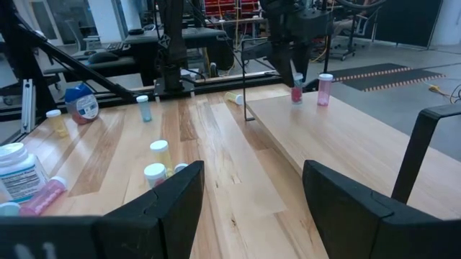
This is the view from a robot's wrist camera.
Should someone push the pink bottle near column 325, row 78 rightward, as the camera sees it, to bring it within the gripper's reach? no
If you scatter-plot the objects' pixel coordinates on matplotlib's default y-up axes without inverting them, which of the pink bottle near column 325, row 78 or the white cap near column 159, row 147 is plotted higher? the white cap
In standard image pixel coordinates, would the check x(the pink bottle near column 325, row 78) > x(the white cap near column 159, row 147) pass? yes
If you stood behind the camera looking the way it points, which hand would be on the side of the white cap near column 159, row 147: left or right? left
